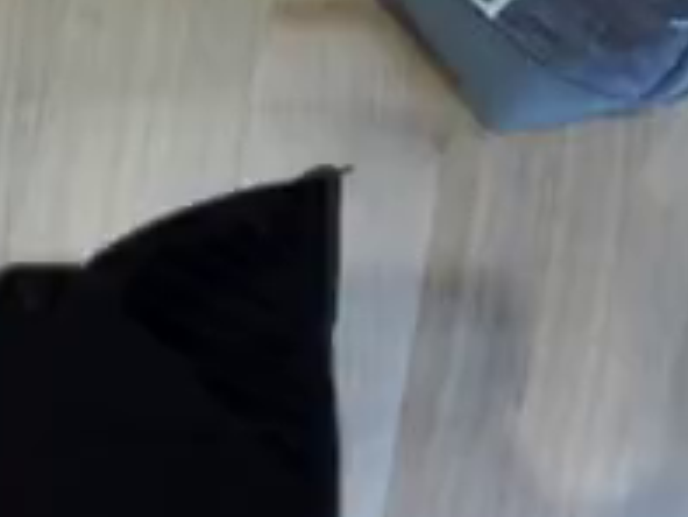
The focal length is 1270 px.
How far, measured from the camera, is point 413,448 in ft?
0.934

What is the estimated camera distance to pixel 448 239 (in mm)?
289

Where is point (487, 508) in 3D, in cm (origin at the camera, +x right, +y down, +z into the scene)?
(3.2, 5.4, 28.6)

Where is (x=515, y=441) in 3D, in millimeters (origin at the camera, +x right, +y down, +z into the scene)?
(38, 40, 287)

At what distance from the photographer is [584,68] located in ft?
0.847

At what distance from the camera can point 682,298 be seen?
29.3 centimetres

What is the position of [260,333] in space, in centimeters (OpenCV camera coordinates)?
(-0.9, 0.8, 13.9)

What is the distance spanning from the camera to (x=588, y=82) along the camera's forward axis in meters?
0.262

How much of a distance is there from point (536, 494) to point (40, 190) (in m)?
0.129

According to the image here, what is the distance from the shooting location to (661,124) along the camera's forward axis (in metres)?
0.296

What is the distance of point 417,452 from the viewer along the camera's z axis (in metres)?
0.285

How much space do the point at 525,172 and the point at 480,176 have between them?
1.1cm

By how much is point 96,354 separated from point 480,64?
16.1cm

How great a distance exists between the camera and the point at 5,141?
28.1cm

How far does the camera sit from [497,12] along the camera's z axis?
258 mm
